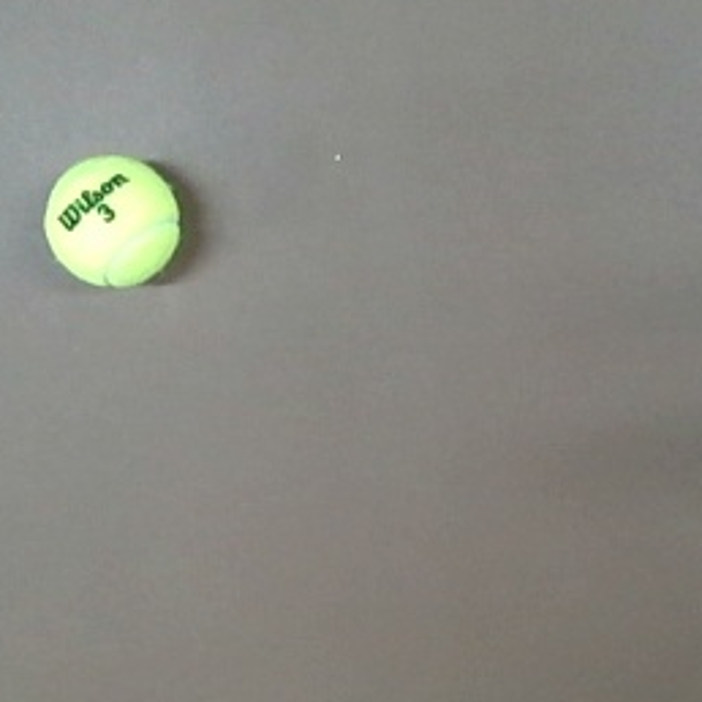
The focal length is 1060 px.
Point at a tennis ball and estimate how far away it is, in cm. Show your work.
Pixel: (110, 208)
Endpoints: (44, 221), (178, 221)
Size in the image = 178 - 44 = 134 px
Physical size ~ 6.7 cm
Depth = focal length * physical size / size in the image = 1060 * 6.7 / 134 = 53.0 cm
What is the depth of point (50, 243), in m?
0.548
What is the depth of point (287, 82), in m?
0.575
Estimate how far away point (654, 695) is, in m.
0.625
